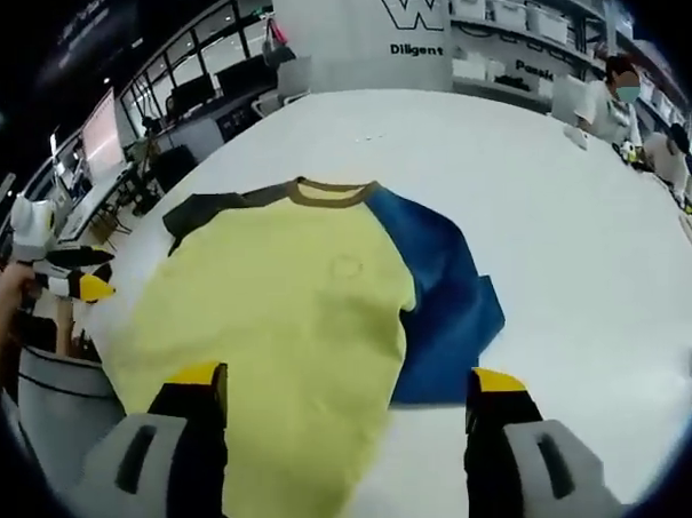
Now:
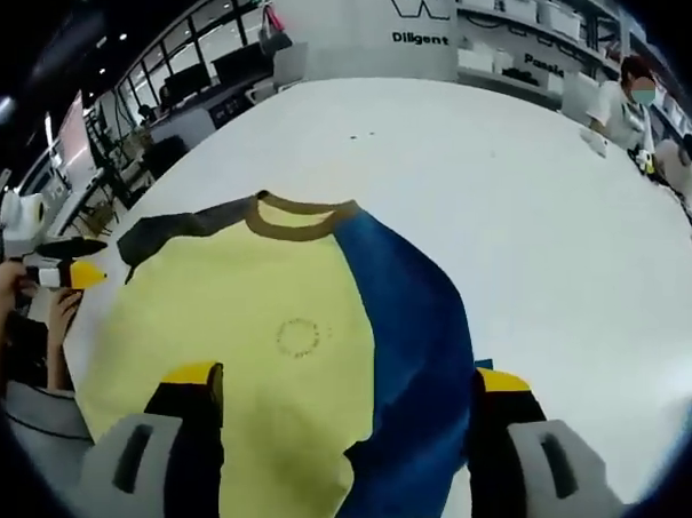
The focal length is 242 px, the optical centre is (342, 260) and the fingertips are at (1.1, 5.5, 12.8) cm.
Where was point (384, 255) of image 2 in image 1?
[408, 214]
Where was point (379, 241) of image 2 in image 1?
[401, 206]
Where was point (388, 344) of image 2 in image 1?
[417, 266]
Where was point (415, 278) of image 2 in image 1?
[431, 226]
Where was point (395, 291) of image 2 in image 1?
[420, 236]
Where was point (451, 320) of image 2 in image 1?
[458, 247]
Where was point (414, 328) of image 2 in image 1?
[434, 255]
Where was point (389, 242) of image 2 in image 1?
[410, 207]
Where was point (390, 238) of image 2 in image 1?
[410, 204]
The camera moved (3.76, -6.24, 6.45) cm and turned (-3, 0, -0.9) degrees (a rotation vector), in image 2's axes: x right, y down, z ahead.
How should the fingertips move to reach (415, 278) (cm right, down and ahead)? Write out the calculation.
Match in image 1: (431, 226)
Lens distortion: small
With the camera's turn undone = (431, 226) rotated by (3, 0, 0.9) degrees = (432, 214)
Parallax in y = 214 - 278 = -64 px
Pixels from centre = 214 - 260 = -46 px
Depth = (focal length × move down - pixels from centre × move ahead) / parallax = (242 × (-6.24) - (-46) × 6.45) / (-64) = (-1510.08 - (-296.7)) / (-64) = -1213.38 / (-64) = 19.0 cm
Right of the camera ≈ 5.9 cm
Down from the camera ≈ 1.5 cm
From the fingertips = (right, down, depth) - fingertips = (5.9, 1.5, 19.0) - (1.1, 5.5, 12.8) = (4.8, -4.0, 6.2) cm
Between the fingers? no
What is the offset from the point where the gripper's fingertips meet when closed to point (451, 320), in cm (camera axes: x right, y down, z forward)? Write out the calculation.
Match in image 1: (458, 247)
Lens distortion: too large to triangulate
Depth ≈ 14.4 cm
Right of the camera ≈ 7.2 cm
Down from the camera ≈ 4.0 cm
From the fingertips = (right, down, depth) - fingertips = (7.2, 4.0, 14.4) - (1.1, 5.5, 12.8) = (6.1, -1.5, 1.6) cm
Between the fingers? no
